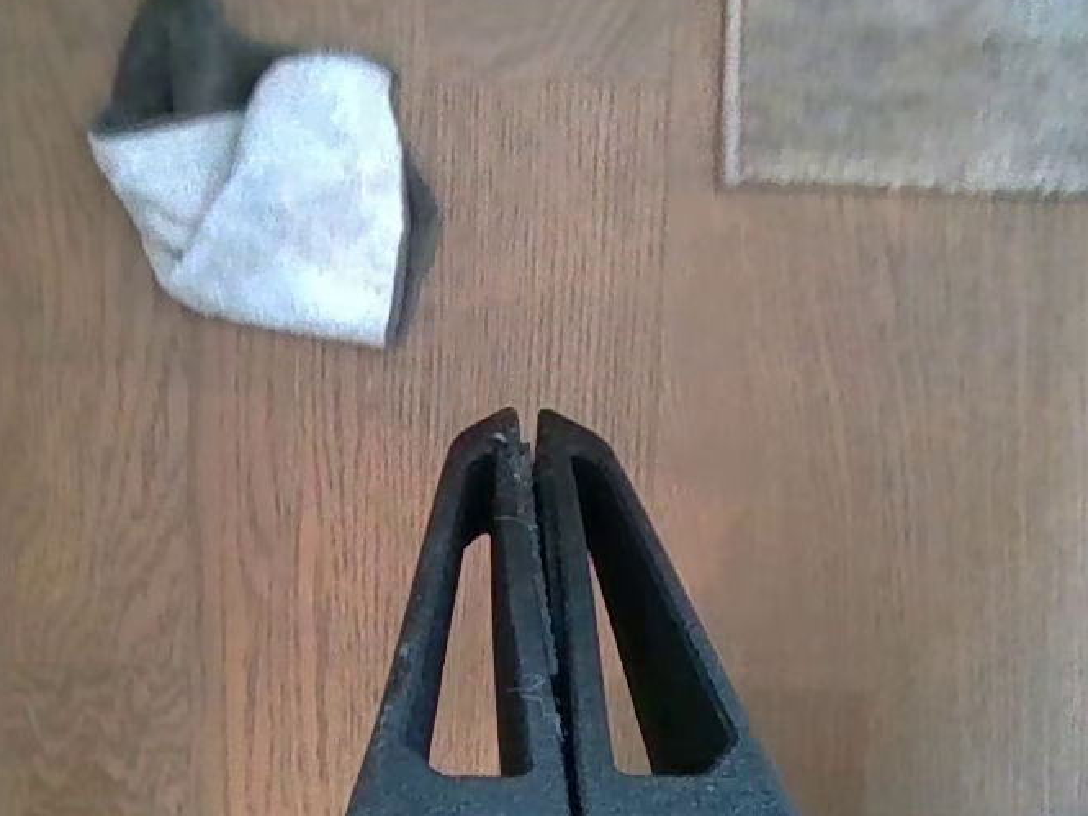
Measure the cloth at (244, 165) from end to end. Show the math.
True size ≈ 17.7 cm
Edges: (103, 110), (432, 238)
Size in pixels = √((432 − 103)² + (238 − 110)²) = 353 px
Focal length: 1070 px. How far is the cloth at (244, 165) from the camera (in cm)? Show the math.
Depth = focal length × true size / size in pixels = 1070 × 17.7 / 353 = 53.7 cm
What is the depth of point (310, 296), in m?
0.551
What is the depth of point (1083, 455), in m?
0.577
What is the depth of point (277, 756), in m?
0.592
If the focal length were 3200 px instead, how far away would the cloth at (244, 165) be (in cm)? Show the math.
Depth = focal length × true size / size in pixels = 3200 × 17.7 / 353 = 160.5 cm
